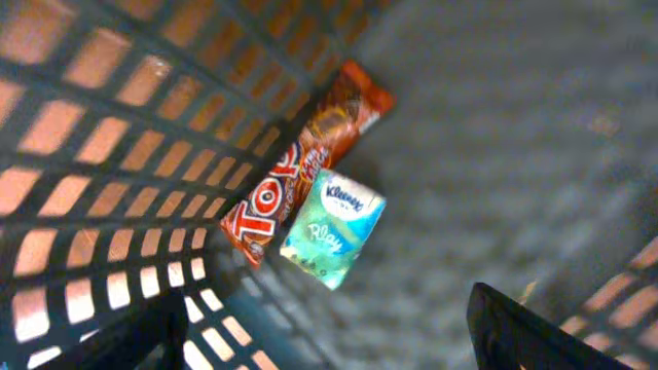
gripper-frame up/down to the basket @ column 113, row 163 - 0.006 metres up
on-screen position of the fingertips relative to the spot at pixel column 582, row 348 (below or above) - Above
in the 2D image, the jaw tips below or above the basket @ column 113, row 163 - Below
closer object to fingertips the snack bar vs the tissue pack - The tissue pack
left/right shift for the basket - 0.113 metres to the left
